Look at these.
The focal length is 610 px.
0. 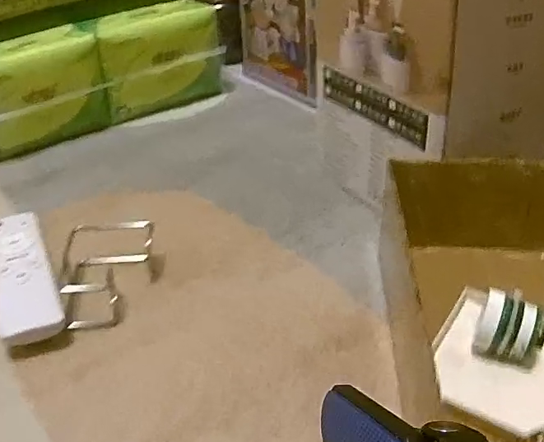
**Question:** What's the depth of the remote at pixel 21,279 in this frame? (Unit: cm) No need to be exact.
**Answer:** 35 centimetres

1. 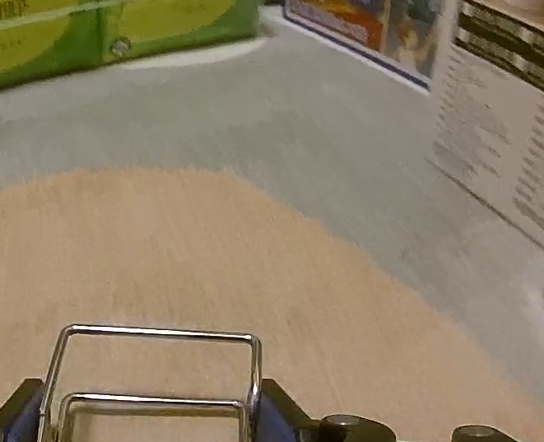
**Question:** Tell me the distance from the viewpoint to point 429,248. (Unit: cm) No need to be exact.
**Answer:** 26 centimetres

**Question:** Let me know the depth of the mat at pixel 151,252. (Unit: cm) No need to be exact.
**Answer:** 24 centimetres

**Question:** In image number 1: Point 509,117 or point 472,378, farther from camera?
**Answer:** point 509,117

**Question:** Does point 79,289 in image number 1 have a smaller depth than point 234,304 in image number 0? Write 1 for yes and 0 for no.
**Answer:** 1

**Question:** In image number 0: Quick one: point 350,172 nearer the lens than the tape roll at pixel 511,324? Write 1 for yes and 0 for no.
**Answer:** 0

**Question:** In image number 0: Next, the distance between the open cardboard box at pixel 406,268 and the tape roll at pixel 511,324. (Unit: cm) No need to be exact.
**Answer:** 7 centimetres

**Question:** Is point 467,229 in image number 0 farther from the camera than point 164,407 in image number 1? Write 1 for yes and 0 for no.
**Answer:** 1

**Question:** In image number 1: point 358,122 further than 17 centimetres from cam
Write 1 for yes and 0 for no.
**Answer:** 1

